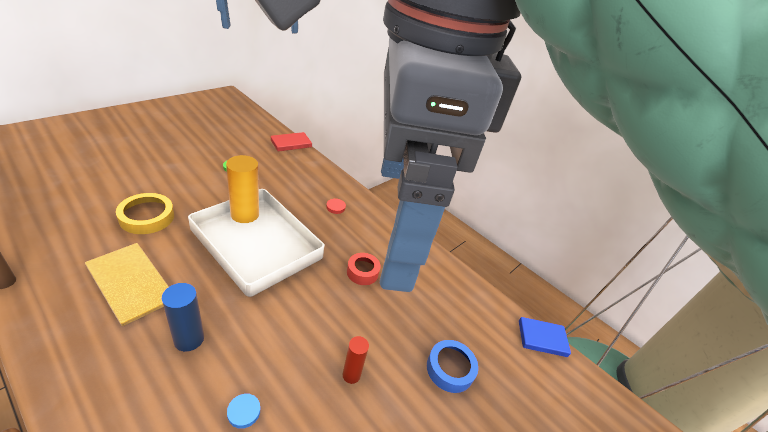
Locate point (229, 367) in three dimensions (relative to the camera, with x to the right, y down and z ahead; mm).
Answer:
(-192, 188, 505)

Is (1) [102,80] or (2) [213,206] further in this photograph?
(1) [102,80]

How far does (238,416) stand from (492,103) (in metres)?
0.44

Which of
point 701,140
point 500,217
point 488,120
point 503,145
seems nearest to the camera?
point 701,140

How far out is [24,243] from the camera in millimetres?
589

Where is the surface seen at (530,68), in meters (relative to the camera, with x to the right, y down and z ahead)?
(0.572, -0.576, 1.590)

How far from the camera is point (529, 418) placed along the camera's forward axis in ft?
1.72

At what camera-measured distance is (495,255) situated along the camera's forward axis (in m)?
1.97

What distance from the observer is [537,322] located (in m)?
0.63

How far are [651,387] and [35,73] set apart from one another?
176.1cm

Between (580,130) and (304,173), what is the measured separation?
1.17m

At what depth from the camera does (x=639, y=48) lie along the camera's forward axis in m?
0.12

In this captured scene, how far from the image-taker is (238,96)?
1041 mm

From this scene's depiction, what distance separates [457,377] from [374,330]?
0.13 meters

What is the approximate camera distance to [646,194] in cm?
146.3

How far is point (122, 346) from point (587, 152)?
1575mm

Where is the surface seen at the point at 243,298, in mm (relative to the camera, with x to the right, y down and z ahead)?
(-202, 118, 584)

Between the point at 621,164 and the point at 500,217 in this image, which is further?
the point at 500,217

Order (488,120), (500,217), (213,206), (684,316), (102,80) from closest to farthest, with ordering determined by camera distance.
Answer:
1. (488,120)
2. (213,206)
3. (102,80)
4. (684,316)
5. (500,217)

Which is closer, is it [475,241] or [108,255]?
[108,255]

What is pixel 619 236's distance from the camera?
1584 mm

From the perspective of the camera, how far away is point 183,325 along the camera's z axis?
0.48 meters

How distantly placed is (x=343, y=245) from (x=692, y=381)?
3.231 feet
